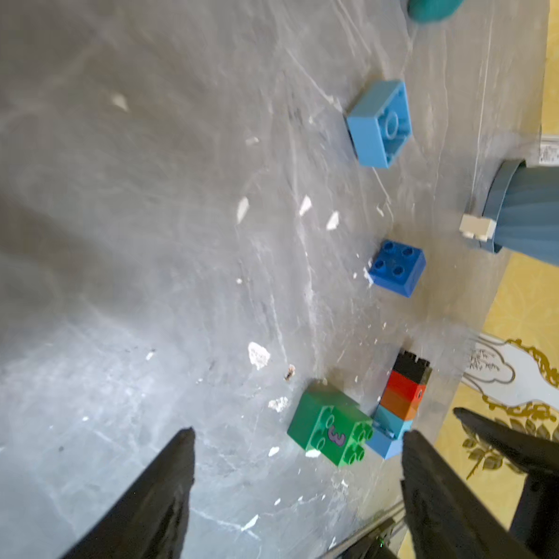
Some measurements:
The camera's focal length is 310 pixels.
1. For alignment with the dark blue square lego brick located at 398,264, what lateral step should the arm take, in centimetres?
right: 7.9
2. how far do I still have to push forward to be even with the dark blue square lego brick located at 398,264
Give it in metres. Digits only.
0.148
